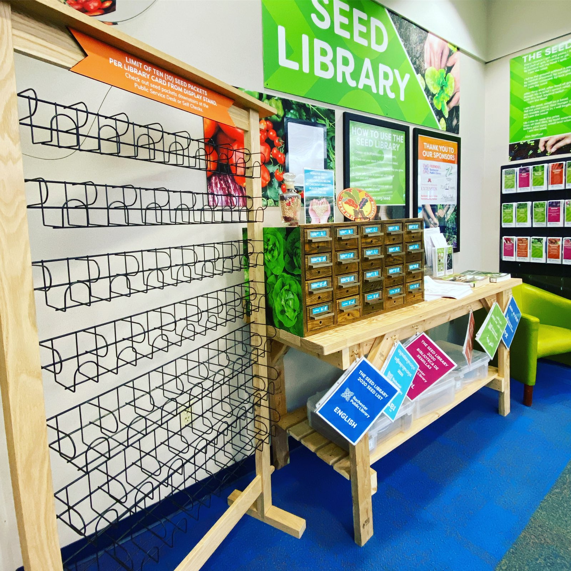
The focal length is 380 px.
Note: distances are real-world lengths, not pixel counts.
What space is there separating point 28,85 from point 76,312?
0.71m

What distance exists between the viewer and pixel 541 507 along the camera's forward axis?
1.53 metres

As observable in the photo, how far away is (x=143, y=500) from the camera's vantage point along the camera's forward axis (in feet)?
5.09

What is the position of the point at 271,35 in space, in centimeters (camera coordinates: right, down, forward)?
(-6, -113, 170)

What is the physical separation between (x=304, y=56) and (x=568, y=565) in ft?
7.53

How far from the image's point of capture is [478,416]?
2.26 m

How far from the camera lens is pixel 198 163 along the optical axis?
1552mm

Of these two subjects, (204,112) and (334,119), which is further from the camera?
(334,119)

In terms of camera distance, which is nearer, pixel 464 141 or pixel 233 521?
pixel 233 521

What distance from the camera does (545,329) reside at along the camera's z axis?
8.68ft

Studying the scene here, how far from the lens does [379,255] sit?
60.7 inches

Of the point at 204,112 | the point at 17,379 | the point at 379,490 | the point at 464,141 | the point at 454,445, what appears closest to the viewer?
the point at 17,379

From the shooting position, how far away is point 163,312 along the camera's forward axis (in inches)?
55.2

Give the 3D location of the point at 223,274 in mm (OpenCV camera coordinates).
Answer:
(-270, -48, 1652)

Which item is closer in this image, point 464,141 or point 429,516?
point 429,516

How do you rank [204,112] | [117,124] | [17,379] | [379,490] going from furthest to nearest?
[379,490] > [117,124] > [204,112] > [17,379]

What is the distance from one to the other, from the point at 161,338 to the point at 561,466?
191 centimetres

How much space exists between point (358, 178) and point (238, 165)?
91 cm

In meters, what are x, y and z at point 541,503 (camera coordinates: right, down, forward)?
(1.05, 0.90, 1.55)

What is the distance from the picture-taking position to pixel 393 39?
7.39ft

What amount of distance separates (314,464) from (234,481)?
1.34ft

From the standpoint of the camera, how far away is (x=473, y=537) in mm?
1400

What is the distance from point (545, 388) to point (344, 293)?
2010mm
